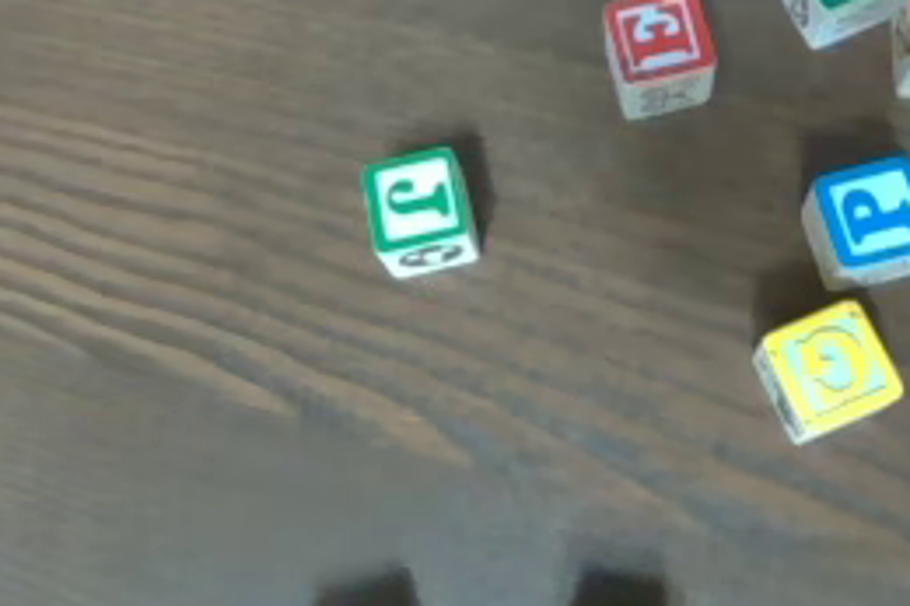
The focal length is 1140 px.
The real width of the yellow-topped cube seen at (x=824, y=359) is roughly 1.4 in.
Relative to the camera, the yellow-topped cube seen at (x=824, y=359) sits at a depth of 12.7 in.
